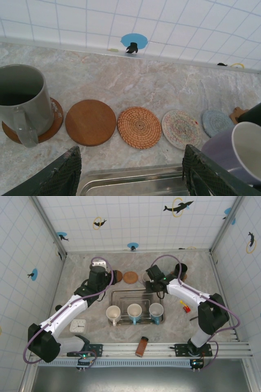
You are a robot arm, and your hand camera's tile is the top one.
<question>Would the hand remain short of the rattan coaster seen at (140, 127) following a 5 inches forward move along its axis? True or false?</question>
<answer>True.</answer>
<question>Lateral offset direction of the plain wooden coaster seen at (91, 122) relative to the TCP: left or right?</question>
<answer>left</answer>
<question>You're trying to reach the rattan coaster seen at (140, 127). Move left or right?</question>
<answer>Right, I think.</answer>
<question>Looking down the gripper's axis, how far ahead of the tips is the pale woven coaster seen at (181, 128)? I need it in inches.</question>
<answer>9.9 inches in the pointing direction.</answer>
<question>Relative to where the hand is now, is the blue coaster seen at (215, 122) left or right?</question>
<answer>Right, that's it.</answer>
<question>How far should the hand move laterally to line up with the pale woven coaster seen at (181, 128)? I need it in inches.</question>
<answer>5.0 inches to the right, roughly.</answer>
